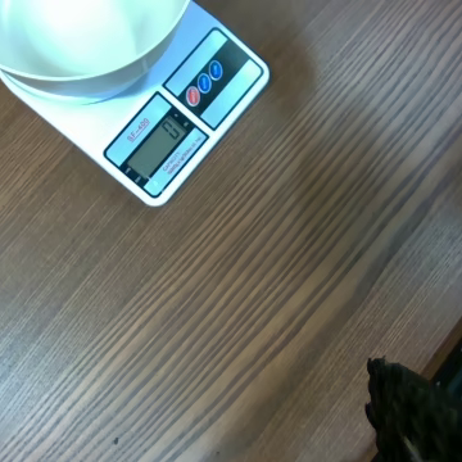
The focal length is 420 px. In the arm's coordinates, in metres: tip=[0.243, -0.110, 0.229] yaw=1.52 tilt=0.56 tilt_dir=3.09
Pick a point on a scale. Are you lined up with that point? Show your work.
Scale: at (146, 132)
Where the gripper would land: (180, 303)
Offset right in the picture ≈ -0.028 m
Offset up in the picture ≈ 0.134 m
Picture right, in the arm's axes = (cos(yaw), sin(yaw)) = (cos(1.52), sin(1.52)) = (0.051, 0.999)
Picture up, in the arm's axes = (-sin(yaw), cos(yaw)) = (-0.999, 0.051)
Move = offset right · picture right + offset up · picture up = -0.028 · (0.051, 0.999) + 0.134 · (-0.999, 0.051) = (-0.135, -0.021) m
Target = tip + move = (0.243, -0.110) + (-0.135, -0.021) = (0.108, -0.131) m
Distance to move = √((-0.135)² + (-0.021)²) = 0.137 m
Lined up (within 0.02 m)? 0.137 ≥ 0.02, so no
